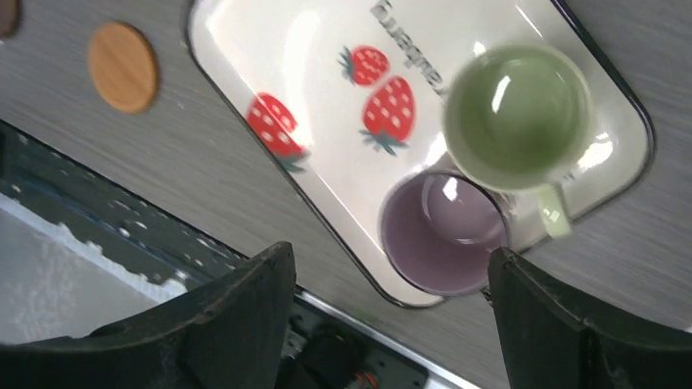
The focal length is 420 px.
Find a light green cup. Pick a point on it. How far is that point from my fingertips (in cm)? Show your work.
Where the fingertips would meet: at (390, 254), depth ~ 14.9 cm
Light green cup: at (518, 124), depth ~ 32.1 cm
Ahead = object depth - fingertip depth = 32.1 - 14.9 = 17.2 cm
Right of the fingertips ~ 9.3 cm
Down from the fingertips ~ -7.7 cm
Total distance = sqrt(ahead**2 + right**2 + down**2) = sqrt(17.2**2 + 9.3**2 + (-7.7)**2) = 21.0 cm
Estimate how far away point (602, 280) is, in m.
0.347
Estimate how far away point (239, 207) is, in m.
0.449
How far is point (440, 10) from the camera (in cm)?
32.4
